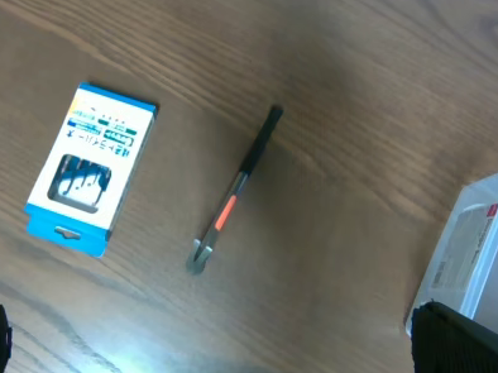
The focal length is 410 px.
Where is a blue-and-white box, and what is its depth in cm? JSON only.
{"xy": [80, 189], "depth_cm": 37.8}
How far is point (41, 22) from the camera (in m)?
0.431
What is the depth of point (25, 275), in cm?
37.4
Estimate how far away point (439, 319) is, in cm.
8.5
